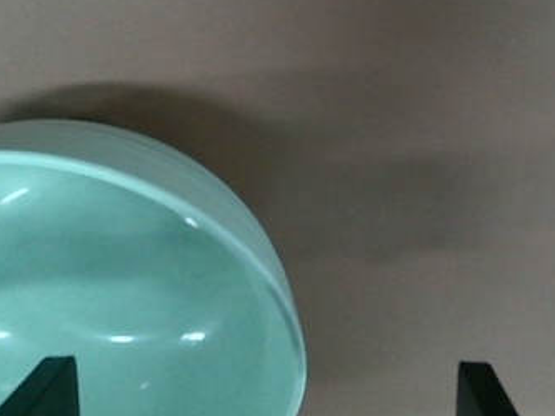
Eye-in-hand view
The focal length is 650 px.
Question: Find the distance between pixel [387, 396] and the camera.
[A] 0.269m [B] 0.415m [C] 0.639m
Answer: [A]

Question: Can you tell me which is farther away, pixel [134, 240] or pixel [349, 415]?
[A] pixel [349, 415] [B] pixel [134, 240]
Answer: [A]

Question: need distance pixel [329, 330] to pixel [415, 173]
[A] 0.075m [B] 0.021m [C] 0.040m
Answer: [A]

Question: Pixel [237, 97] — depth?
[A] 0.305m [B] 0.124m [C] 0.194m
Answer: [C]

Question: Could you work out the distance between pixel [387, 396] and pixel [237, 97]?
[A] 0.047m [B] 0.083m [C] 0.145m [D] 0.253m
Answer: [C]

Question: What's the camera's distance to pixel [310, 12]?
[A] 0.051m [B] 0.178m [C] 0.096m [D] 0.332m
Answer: [B]

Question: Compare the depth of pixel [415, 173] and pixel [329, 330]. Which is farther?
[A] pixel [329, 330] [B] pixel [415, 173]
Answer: [A]

